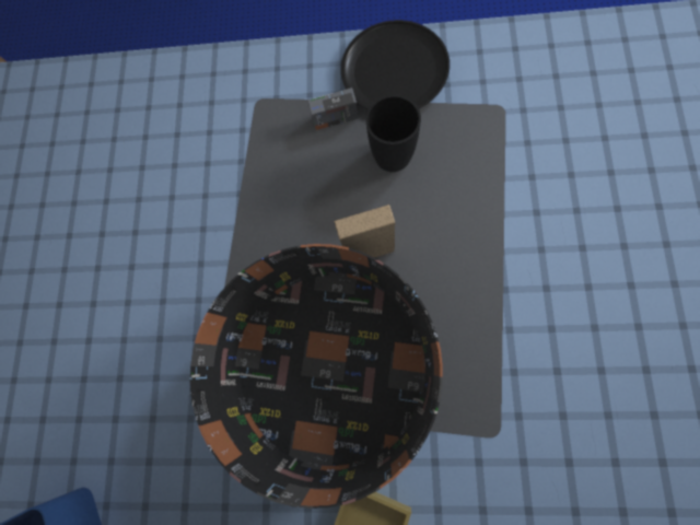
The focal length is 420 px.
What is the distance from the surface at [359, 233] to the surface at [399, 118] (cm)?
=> 17.7 centimetres
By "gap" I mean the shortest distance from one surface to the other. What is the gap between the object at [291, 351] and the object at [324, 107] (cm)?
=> 18.9 centimetres
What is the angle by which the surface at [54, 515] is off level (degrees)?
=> 90 degrees
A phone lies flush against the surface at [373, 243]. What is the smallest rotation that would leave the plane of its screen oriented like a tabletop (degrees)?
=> 90 degrees
